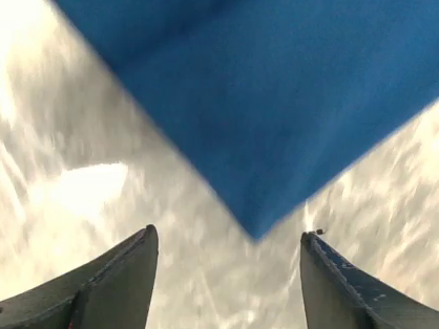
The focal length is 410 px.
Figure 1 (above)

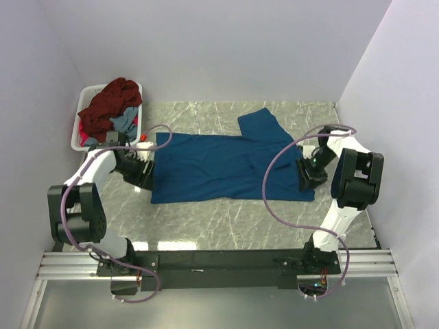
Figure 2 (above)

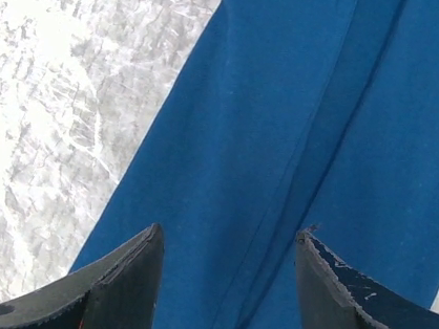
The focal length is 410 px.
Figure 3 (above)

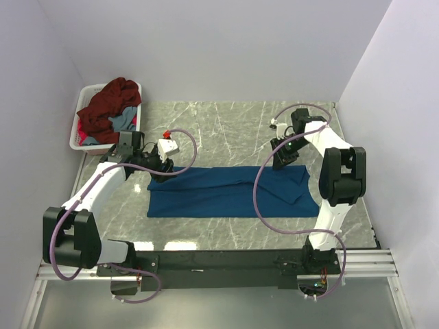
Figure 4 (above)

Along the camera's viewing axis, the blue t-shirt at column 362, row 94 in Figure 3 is 27 cm out.
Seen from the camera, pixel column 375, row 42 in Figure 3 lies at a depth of 28 cm.
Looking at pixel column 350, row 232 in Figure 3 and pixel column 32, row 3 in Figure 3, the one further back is pixel column 32, row 3 in Figure 3.
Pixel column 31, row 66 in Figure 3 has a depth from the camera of 29 cm.
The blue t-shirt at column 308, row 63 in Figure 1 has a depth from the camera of 18 cm.
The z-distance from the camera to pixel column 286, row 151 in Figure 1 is 20 cm.
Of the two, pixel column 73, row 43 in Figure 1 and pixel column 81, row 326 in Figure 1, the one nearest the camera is pixel column 81, row 326 in Figure 1.
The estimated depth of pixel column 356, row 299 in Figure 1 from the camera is 8 cm.
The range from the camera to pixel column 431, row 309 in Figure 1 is 8 cm.
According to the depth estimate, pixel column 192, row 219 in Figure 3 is 26 cm from the camera.
